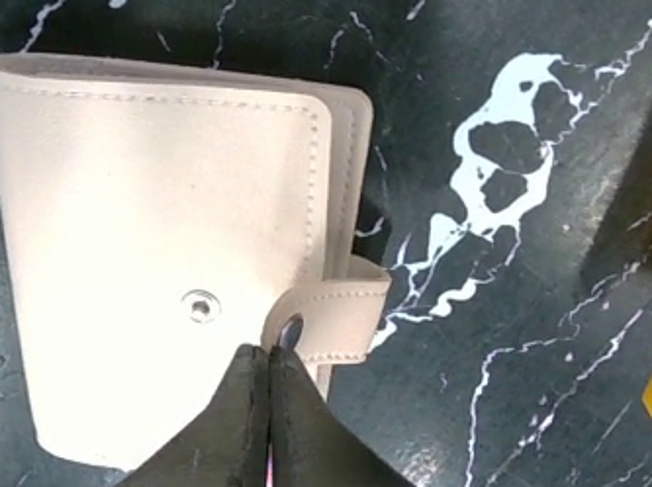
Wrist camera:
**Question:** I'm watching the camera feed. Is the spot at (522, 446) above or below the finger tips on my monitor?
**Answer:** Below

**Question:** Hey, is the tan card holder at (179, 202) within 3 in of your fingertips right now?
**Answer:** Yes

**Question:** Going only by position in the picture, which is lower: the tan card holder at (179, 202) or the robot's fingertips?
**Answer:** The robot's fingertips

